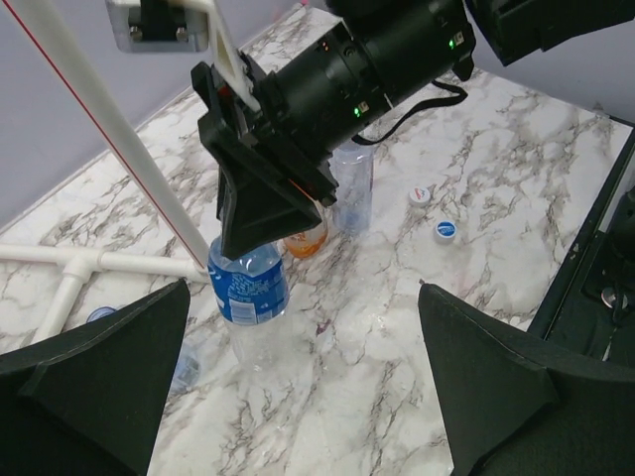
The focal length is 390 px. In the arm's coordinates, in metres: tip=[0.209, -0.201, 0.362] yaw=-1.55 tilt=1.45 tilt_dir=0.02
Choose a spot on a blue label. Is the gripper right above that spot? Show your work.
Blue label: at (250, 301)
Going straight down, the gripper lands at: (332, 425)
Error right in the picture ≈ -0.061 m
Error up in the picture ≈ 0.069 m
Picture right, in the arm's axes = (cos(yaw), sin(yaw)) = (cos(-1.55), sin(-1.55)) = (0.021, -1.000)
Picture up, in the arm's axes = (-sin(yaw), cos(yaw)) = (1.000, 0.021)
Move = error right × picture right + error up × picture up = -0.061 × (0.021, -1.000) + 0.069 × (1.000, 0.021) = (0.068, 0.062) m
Target = tip + move = (0.209, -0.201) + (0.068, 0.062) = (0.277, -0.139) m
Distance to move = √(0.068² + 0.062²) = 0.092 m
Lined up (within 0.02 m)? 0.092 ≥ 0.02, so no
